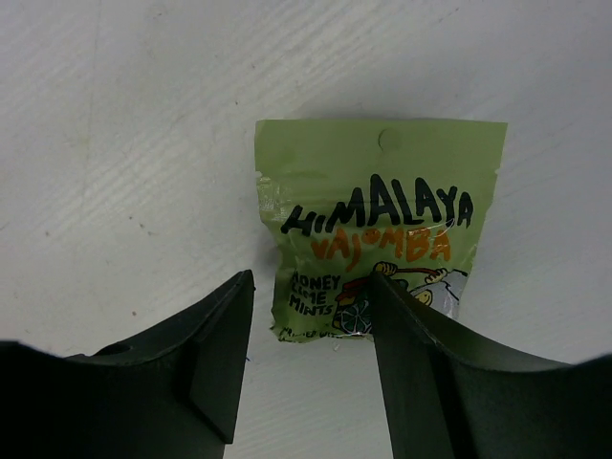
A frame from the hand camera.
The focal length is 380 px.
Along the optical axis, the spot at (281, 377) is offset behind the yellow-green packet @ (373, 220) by 5.6 cm.
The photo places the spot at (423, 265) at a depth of 13.2 cm.
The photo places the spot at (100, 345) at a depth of 18.2 cm.
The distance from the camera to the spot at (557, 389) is 4.0 cm.
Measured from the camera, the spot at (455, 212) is 12.5 cm away.
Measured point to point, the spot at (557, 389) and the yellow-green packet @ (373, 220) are 8.6 cm apart.
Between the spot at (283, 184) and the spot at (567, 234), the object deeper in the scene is the spot at (567, 234).
